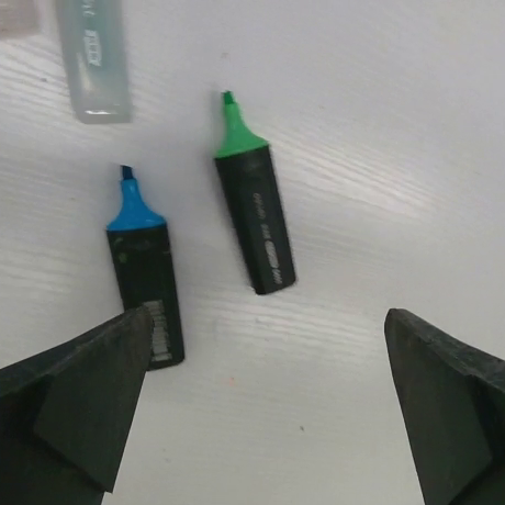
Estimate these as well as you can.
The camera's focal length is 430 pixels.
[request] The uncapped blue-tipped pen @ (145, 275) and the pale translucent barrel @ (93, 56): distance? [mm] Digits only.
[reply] 92
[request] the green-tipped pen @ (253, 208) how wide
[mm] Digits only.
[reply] 25
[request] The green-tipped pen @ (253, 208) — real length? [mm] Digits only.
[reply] 96
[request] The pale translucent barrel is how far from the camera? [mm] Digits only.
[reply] 170
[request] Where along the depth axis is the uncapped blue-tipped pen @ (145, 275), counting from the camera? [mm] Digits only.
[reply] 194
